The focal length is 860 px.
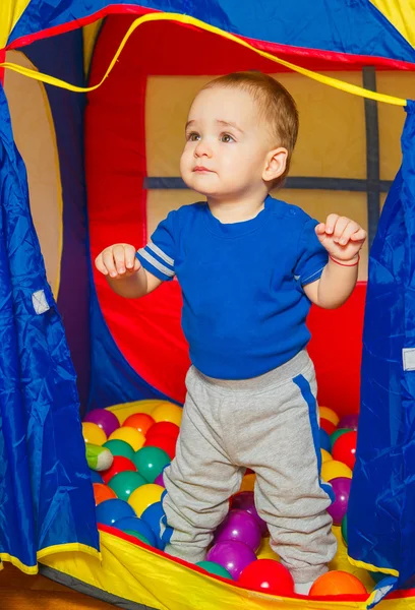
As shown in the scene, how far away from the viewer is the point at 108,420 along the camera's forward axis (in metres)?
2.09

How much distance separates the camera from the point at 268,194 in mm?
1451

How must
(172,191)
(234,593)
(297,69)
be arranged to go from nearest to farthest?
1. (297,69)
2. (234,593)
3. (172,191)

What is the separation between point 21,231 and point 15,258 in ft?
0.15

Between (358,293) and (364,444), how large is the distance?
29.5 inches

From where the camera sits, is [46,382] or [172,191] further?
[172,191]

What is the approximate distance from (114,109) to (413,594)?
1.28m

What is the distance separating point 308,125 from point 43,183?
0.61m

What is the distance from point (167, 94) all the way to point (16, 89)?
1.35 ft

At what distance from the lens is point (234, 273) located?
4.50 ft

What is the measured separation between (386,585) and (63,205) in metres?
1.13

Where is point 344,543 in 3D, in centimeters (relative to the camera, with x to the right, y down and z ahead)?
(27, 46, 166)

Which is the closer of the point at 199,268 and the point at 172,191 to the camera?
the point at 199,268

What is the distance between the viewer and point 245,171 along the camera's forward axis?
1.34m

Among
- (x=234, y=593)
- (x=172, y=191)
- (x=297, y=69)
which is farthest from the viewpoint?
(x=172, y=191)

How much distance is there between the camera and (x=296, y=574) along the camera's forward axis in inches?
59.7

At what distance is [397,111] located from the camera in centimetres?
193

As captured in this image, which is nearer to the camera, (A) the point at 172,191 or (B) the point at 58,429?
(B) the point at 58,429

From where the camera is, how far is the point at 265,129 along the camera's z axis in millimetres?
1349

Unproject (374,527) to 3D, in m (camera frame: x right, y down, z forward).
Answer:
(0.26, 0.35, 1.33)

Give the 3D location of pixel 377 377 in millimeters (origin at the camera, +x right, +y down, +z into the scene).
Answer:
(254, 108, 1274)

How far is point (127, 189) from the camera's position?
2066mm

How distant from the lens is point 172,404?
2166 millimetres
